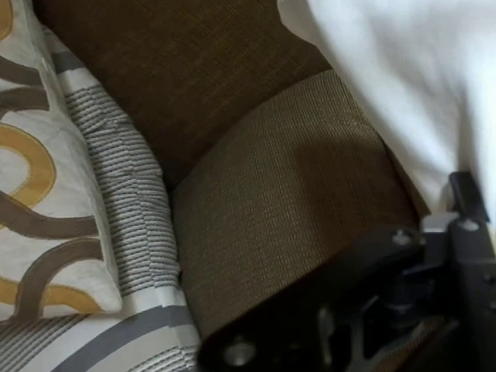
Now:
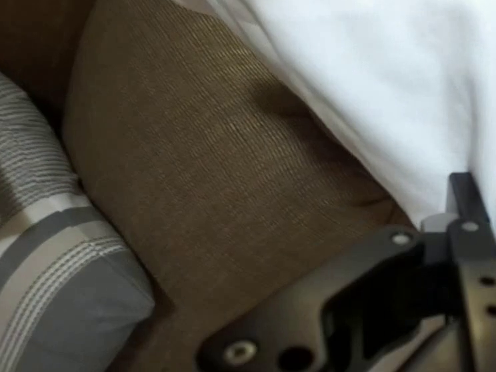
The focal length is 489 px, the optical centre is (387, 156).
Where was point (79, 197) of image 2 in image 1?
[179, 292]
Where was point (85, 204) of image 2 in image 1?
[183, 302]
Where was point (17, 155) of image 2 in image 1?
[140, 234]
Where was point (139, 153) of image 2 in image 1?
[259, 274]
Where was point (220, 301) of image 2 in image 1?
out of view
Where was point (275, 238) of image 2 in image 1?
out of view
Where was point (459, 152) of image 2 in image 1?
moved
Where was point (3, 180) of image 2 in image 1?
[121, 256]
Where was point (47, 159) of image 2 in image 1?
[163, 244]
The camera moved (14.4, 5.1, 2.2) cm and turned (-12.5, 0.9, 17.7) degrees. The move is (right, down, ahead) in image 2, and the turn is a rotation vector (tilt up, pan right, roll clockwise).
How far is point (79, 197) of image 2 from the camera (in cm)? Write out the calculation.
Match in image 1: (179, 292)
Lens distortion: small
Without the rotation = (179, 292) rotated by (12.5, -0.9, -17.7) degrees = (213, 239)
Parallax in x = 213 - 79 = 134 px
Pixels from centre = 213 - 387 = -174 px
Depth = (focal length * move right - pixels from centre * move ahead) / parallax = (489 * 14.4 - (-174) * 2.2) / 134 = (7041.6 - (-382.8)) / 134 = 7424.4 / 134 = 55.4 cm
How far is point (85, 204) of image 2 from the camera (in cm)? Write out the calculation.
Match in image 1: (183, 302)
Lens distortion: small
Without the rotation = (183, 302) rotated by (12.5, -0.9, -17.7) degrees = (221, 246)
Parallax in x = 221 - 85 = 136 px
Pixels from centre = 221 - 387 = -166 px
Depth = (focal length * move right - pixels from centre * move ahead) / parallax = (489 * 14.4 - (-166) * 2.2) / 136 = (7041.6 - (-365.2)) / 136 = 7406.8 / 136 = 54.5 cm
